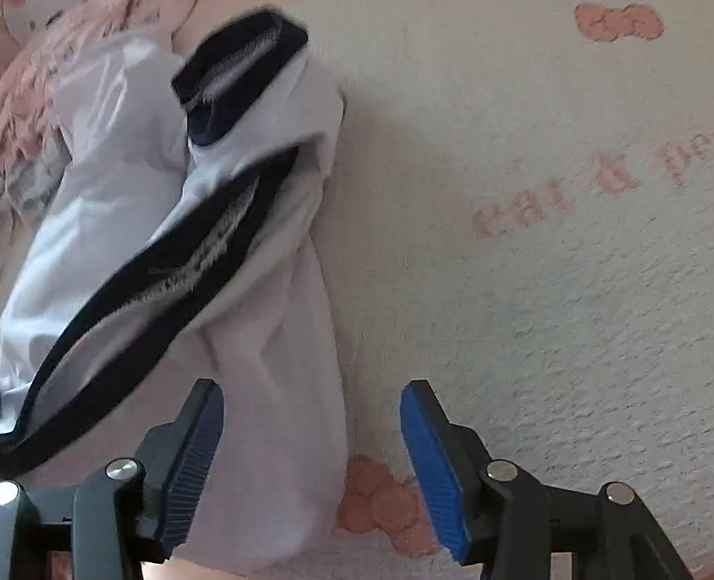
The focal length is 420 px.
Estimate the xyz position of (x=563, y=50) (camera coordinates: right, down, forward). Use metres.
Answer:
(0.118, -0.130, 0.185)

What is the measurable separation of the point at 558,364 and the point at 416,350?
5.7 cm

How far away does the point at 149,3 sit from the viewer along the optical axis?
357 mm

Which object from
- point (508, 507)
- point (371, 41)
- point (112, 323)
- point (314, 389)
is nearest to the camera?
point (508, 507)

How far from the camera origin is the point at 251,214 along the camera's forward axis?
0.499 ft

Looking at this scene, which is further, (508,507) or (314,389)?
(314,389)

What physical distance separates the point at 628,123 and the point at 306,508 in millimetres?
221

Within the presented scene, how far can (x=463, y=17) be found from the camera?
0.724 feet

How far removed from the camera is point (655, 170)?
147 millimetres

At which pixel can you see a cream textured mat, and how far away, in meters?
(549,273), 0.156 meters

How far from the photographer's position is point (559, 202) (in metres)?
0.163

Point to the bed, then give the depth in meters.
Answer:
(582, 313), 0.146 meters

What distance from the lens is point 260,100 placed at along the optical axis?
15.5 cm

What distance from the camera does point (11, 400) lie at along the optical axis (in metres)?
0.118

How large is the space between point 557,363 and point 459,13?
8.57 inches

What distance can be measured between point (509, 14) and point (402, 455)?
251 mm

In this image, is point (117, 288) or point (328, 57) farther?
point (328, 57)

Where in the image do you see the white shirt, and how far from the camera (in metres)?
(173, 273), 0.134 metres

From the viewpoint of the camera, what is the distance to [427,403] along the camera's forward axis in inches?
4.08

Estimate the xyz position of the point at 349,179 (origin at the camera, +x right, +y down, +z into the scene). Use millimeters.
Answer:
(-3, -57, 212)
